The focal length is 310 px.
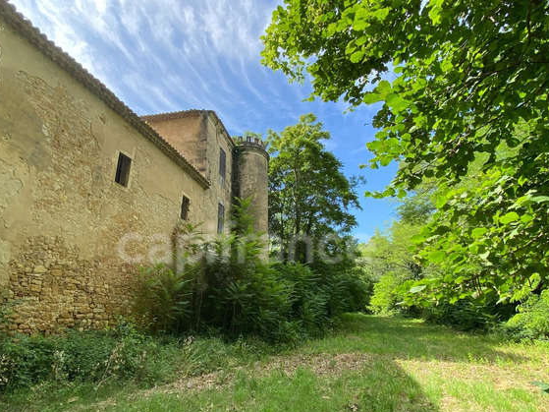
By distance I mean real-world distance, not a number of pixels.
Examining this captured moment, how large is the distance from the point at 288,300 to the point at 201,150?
7766 mm

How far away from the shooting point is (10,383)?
14.0 ft

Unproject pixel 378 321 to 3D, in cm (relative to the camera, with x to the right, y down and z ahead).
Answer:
(631, 717, 2020)

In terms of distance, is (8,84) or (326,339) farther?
(326,339)

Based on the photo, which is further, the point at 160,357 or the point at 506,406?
the point at 160,357

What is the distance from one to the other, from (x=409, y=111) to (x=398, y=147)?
303 mm

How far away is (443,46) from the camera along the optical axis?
2.67 metres

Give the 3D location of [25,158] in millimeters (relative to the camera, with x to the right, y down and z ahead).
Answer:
(-5106, -957, 5976)

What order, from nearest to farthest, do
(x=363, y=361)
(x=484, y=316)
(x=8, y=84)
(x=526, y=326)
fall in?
(x=8, y=84), (x=363, y=361), (x=526, y=326), (x=484, y=316)

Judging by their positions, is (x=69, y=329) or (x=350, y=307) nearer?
(x=69, y=329)

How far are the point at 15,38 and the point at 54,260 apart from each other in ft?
15.2

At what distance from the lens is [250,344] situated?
8.53 meters

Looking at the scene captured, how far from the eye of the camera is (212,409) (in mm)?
4092

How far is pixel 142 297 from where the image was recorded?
8.94 m

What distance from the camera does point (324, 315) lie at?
48.4ft

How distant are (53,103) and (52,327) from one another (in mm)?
4936

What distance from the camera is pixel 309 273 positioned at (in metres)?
14.4

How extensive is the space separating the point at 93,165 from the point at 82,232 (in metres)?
1.74

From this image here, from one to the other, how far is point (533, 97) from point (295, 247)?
17.7 metres

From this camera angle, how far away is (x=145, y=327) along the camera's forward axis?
27.5 ft

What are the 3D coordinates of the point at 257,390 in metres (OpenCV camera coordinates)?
(-0.30, 2.94, 4.98)

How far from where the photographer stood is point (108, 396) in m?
4.44

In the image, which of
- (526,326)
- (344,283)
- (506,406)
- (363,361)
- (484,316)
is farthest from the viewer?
(344,283)
